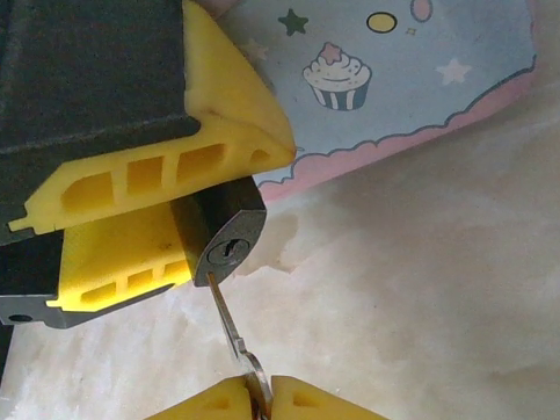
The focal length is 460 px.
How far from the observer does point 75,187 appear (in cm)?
8.2

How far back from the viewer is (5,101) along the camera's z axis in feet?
0.23

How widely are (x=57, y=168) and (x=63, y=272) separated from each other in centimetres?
4.3

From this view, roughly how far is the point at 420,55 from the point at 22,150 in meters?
0.09

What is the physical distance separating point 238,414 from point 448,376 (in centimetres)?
6.1

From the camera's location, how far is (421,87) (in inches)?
4.87

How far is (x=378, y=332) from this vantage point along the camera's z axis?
0.431ft

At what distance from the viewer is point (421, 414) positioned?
0.364ft

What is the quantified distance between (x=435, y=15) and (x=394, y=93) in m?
0.02

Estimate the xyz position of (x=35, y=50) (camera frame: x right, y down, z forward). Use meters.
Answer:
(-0.042, -0.028, 0.077)

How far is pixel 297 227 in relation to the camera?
0.591 ft

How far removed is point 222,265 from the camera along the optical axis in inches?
4.46

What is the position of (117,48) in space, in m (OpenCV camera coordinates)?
(-0.030, -0.030, 0.084)

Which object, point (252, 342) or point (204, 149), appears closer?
point (204, 149)

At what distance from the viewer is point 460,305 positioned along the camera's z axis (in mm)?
118

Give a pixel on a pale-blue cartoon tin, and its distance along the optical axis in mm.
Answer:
[391,53], 117 mm

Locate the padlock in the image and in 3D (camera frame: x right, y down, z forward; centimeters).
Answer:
[226, 238], at (-1.2, 0.7, 10.5)

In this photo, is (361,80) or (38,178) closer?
(38,178)

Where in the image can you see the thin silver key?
[231, 325]
